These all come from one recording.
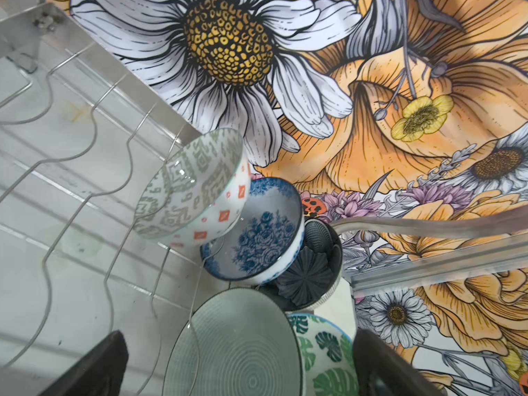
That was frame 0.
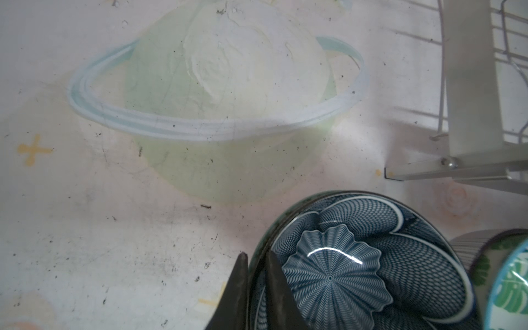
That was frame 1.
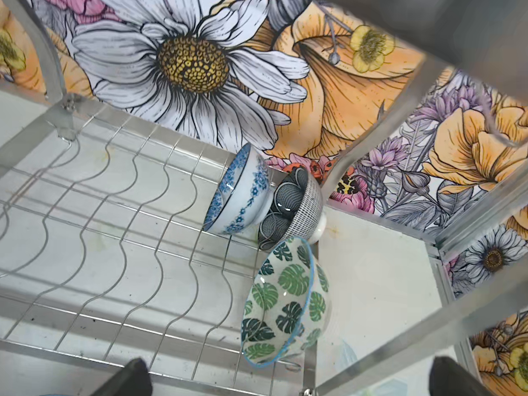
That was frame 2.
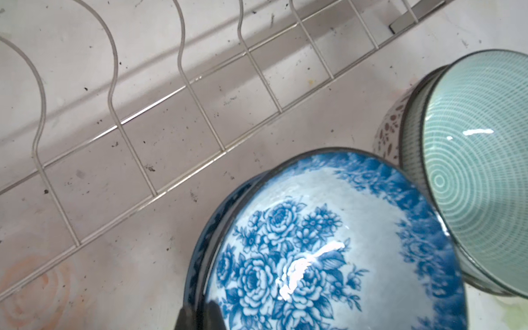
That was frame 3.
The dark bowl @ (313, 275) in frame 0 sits 11.5 inches from the camera.
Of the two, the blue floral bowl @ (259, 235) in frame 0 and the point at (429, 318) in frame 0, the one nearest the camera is the blue floral bowl @ (259, 235) in frame 0.
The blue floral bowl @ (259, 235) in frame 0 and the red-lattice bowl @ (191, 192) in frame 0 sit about 3.7 inches from each other.
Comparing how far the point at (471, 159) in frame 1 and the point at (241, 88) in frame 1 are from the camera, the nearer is the point at (471, 159) in frame 1.
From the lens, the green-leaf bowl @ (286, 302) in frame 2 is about 13.0 inches away.
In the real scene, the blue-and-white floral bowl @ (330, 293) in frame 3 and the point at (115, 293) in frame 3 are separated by 4.2 inches, point to point.
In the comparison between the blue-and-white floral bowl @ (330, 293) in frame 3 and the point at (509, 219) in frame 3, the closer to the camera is the blue-and-white floral bowl @ (330, 293) in frame 3.
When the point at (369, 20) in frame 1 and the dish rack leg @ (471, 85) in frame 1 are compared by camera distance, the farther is the point at (369, 20) in frame 1.
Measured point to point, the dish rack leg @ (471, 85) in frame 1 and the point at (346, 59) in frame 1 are 3.9 inches apart.
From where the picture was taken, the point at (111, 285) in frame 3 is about 5.9 inches away.
